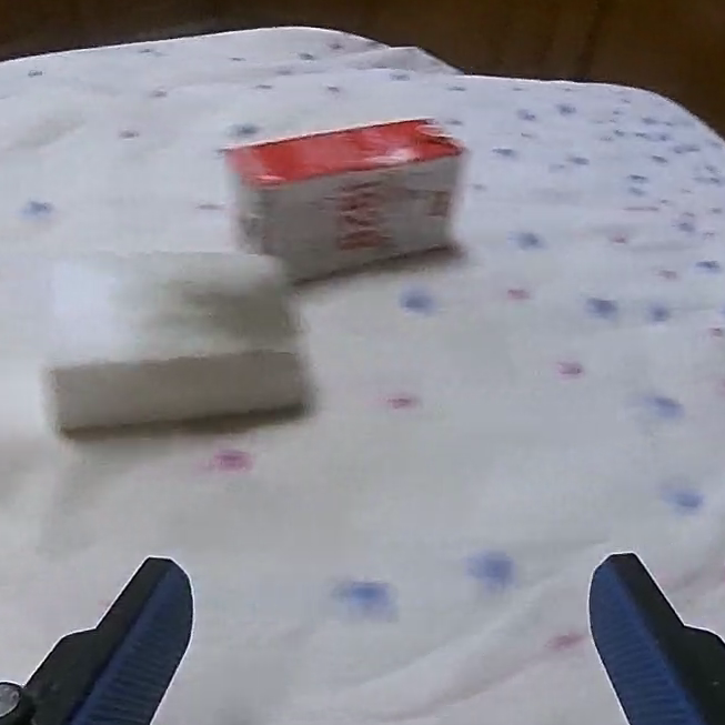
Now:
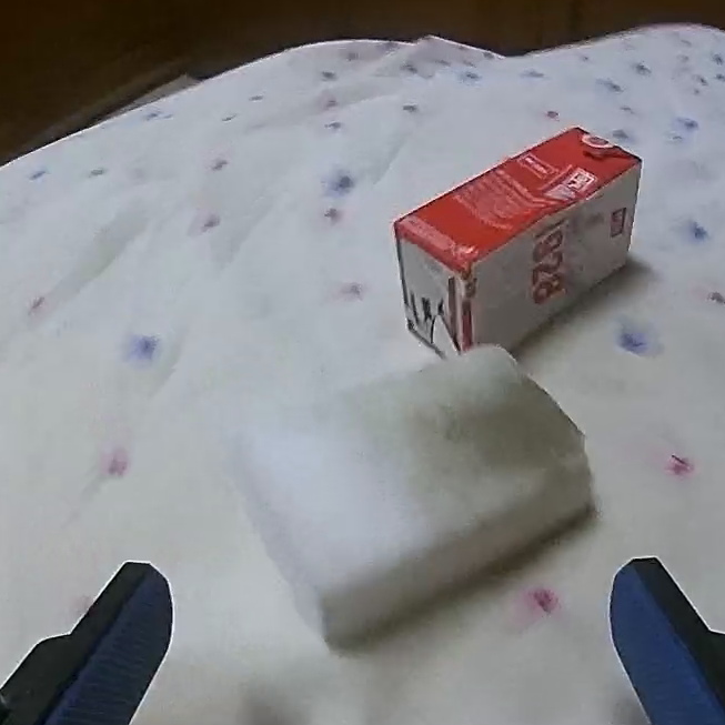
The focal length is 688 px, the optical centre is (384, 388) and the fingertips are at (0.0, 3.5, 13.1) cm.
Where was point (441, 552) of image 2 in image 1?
[145, 379]
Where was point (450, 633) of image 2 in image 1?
[149, 455]
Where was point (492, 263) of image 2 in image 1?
[292, 194]
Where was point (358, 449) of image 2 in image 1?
[123, 288]
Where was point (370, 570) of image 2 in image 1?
[84, 369]
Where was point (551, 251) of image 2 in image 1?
[362, 207]
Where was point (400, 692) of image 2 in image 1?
[88, 484]
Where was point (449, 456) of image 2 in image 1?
[185, 313]
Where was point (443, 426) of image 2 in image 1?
[194, 294]
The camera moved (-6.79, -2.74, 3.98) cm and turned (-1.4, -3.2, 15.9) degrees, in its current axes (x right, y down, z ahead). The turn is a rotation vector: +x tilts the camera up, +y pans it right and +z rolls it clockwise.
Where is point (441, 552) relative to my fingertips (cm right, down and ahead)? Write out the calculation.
In image 1: (145, 379)
Lens distortion: small
With the camera's turn undone = (145, 379) rotated by (1.4, 3.2, -15.9) degrees = (191, 422)
Parallax in x = 191 − 441 = -250 px
Pixels from centre = 191 − 384 = -193 px
Depth = (focal length × move right − pixels from centre × move ahead) / parallax = (688 × (-6.79) − (-193) × 3.98) / (-250) = (-4671.52 − (-768.14)) / (-250) = -3903.38 / (-250) = 15.6 cm
Right of the camera = (x − centre x) × depth / focal length = (441 − 384) × 15.6 / 688 = 1.3 cm
Down from the camera = (y − centre y) × depth / focal length = (552 − 388) × 15.6 / 688 = 3.7 cm
Offset = (right, down, depth) − fingertips = (1.3, 3.7, 15.6) − (0.0, 3.5, 13.1) = (1.3, 0.2, 2.5) cm
Would the fingertips close on that exact spot? no
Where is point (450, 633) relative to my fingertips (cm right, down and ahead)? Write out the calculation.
In image 1: (149, 455)
Lens distortion: small
With the camera's turn undone = (149, 455) rotated by (1.4, 3.2, -15.9) degrees = (216, 493)
Parallax in x = 216 − 450 = -234 px
Pixels from centre = 216 − 384 = -168 px
Depth = (focal length × move right − pixels from centre × move ahead) / parallax = (688 × (-6.79) − (-168) × 3.98) / (-234) = (-4671.52 − (-668.64)) / (-234) = -4002.88 / (-234) = 17.1 cm
Right of the camera ≈ 1.7 cm
Down from the camera ≈ 6.4 cm
Offset = (right, down, depth) − fingertips = (1.7, 6.4, 17.1) − (0.0, 3.5, 13.1) = (1.7, 2.9, 4.0) cm
Would the fingertips close on that exact spot? no
